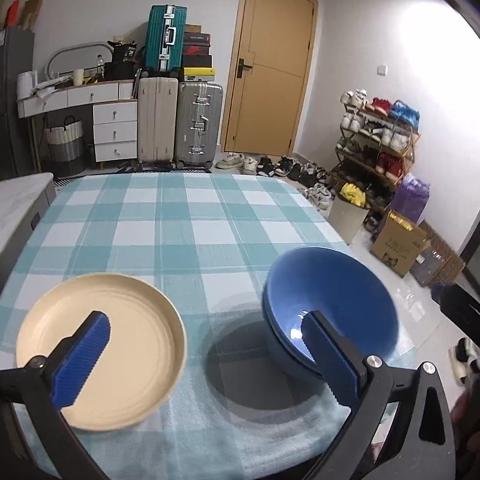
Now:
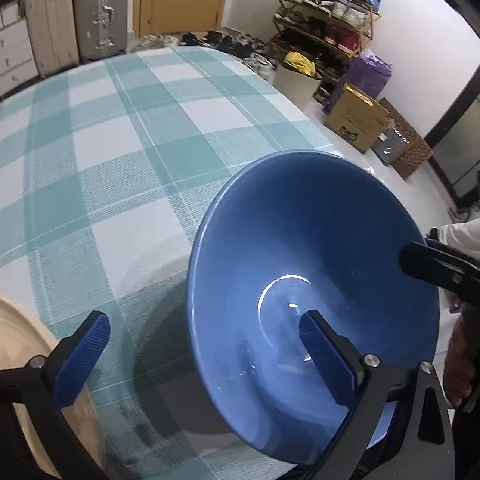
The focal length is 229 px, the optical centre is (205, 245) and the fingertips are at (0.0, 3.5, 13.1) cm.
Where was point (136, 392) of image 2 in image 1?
[206, 364]
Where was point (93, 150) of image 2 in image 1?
[205, 235]
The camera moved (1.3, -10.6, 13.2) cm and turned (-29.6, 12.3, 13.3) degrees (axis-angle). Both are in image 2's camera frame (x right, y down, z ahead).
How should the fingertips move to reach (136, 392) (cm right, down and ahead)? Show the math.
In image 1: (206, 364)
Lens distortion: too large to triangulate
Depth: about 14.2 cm
Right of the camera: about -5.2 cm
Down from the camera: about 11.2 cm
From the fingertips = (right, down, depth) - fingertips = (-5.2, 11.2, 14.2) - (0.0, 3.5, 13.1) = (-5.2, 7.7, 1.1) cm
Between the fingers? no
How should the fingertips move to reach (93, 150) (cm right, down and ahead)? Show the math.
In image 1: (205, 235)
Lens distortion: too large to triangulate
Depth: about 22.4 cm
Right of the camera: about -12.9 cm
Down from the camera: about -10.8 cm
From the fingertips = (right, down, depth) - fingertips = (-12.9, -10.8, 22.4) - (0.0, 3.5, 13.1) = (-12.9, -14.3, 9.3) cm
Between the fingers? no
